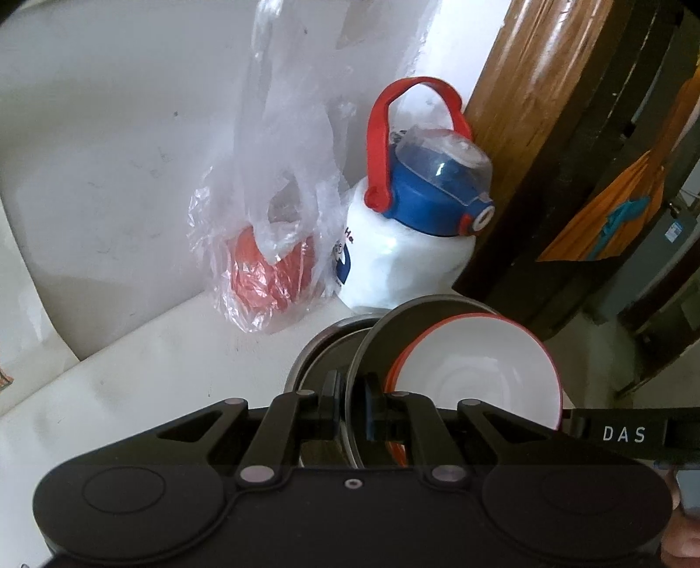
> How far from the camera would you say point (382,226) is? (Unit: millimetres)
219 millimeters
> How far from the camera would you say point (430,260) is? (Unit: millimetres)
224 millimeters
> Compare point (363,83) with point (118,406): which one is closer to the camera?
point (118,406)
> How far into the scene is point (303,196), counting from the camera? (Unit: millimetres)
223 millimeters
